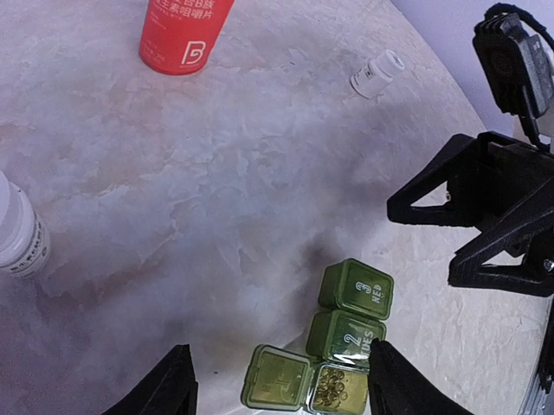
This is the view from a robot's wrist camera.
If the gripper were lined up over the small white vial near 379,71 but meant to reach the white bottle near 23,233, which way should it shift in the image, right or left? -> left
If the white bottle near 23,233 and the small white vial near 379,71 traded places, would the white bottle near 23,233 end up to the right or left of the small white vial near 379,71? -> right
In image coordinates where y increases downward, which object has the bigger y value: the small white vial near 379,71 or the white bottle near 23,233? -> the white bottle
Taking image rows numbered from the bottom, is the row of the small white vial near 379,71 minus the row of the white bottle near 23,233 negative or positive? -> positive
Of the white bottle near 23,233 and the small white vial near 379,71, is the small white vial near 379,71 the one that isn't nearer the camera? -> yes
